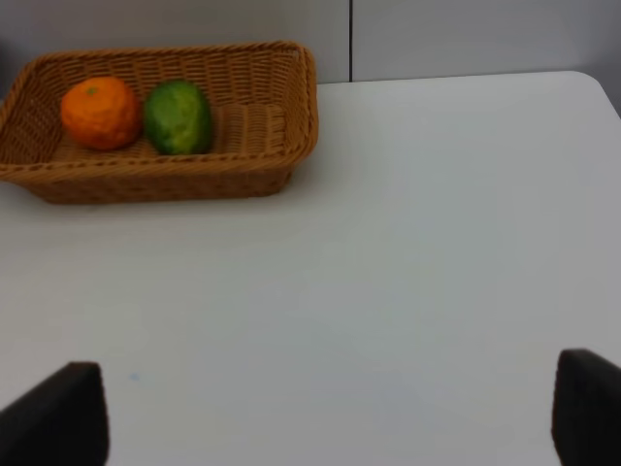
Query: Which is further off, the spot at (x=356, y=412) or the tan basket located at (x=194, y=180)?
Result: The tan basket located at (x=194, y=180).
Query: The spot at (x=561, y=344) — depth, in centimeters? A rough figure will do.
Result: 41 cm.
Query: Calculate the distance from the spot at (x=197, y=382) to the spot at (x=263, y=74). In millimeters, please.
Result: 335 mm.
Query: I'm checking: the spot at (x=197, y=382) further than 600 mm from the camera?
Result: No.
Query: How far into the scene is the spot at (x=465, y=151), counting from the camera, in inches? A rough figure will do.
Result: 22 in.
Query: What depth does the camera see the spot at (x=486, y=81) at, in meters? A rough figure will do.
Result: 0.64 m.
